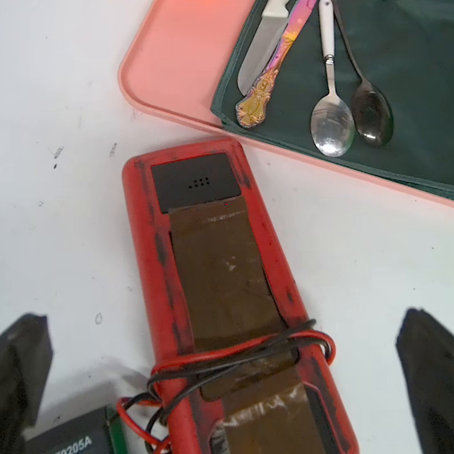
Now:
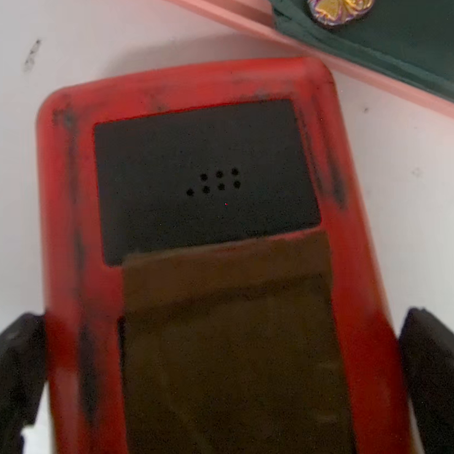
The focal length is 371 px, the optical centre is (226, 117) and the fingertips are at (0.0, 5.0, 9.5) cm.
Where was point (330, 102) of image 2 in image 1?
[240, 151]
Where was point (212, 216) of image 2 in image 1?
[200, 194]
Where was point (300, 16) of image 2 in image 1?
[234, 124]
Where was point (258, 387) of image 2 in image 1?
[224, 252]
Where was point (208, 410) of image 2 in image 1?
[206, 260]
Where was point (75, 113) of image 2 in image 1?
[143, 162]
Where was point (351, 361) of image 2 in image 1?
[259, 241]
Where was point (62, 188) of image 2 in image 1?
[140, 188]
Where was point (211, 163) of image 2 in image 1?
[197, 176]
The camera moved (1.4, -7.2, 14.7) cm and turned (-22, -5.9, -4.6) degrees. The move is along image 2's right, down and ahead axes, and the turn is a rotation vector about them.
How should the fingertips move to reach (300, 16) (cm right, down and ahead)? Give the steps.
In image 1: (234, 124)
Lens distortion: small, but non-square pixels can throw off triangulation
Depth ≈ 13.1 cm
Right of the camera ≈ 2.6 cm
Down from the camera ≈ -3.3 cm
From the fingertips = (right, down, depth) - fingertips = (2.6, -3.3, 13.1) - (0.0, 5.0, 9.5) = (2.6, -8.3, 3.6) cm
Between the fingers? no
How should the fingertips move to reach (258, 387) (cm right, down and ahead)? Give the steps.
In image 1: (224, 252)
Lens distortion: small
With the camera's turn undone = (224, 252) rotated by (22, 5.9, 4.6) degrees = (257, 105)
Parallax in y = 105 - 387 = -282 px
Pixels from centre = 105 - 117 = -12 px
Depth = (focal length × move down - pixels from centre × move ahead) / parallax = (371 × (-7.2) - (-12) × 14.7) / (-282) = (-2671.2 - (-176.4)) / (-282) = -2494.8 / (-282) = 8.8 cm
Right of the camera ≈ 0.8 cm
Down from the camera ≈ 6.0 cm
From the fingertips = (right, down, depth) - fingertips = (0.8, 6.0, 8.8) - (0.0, 5.0, 9.5) = (0.8, 1.0, -0.7) cm
Between the fingers? yes
